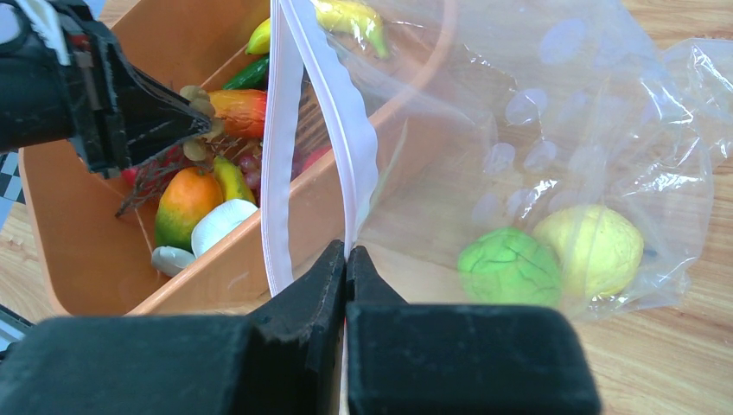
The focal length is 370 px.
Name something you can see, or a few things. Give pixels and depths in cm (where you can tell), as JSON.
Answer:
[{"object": "lemon", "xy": [589, 247], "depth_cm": 26.5}, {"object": "clear zip-top bag", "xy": [535, 130]}, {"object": "green apple", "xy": [508, 267], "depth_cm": 27.2}, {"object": "white zipper", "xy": [282, 130]}]

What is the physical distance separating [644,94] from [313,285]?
36.0cm

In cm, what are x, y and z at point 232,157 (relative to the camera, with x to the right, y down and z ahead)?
(-14.4, -5.3, 41.2)

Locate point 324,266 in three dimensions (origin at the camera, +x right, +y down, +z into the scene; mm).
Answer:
(-12, 19, 116)

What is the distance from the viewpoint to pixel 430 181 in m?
0.349

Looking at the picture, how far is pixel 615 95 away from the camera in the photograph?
1.077ft

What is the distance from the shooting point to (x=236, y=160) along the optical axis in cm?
40.9

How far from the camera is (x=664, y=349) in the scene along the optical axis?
0.286 m

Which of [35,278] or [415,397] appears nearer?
[415,397]

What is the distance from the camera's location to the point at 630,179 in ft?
1.012

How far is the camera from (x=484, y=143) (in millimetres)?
355

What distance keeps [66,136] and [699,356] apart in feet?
1.551

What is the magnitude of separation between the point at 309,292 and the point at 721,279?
35.1 centimetres

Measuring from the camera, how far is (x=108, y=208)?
381 millimetres

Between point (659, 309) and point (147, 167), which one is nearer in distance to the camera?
point (659, 309)

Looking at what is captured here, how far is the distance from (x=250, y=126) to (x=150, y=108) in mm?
136

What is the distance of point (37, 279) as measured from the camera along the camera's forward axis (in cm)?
54.8
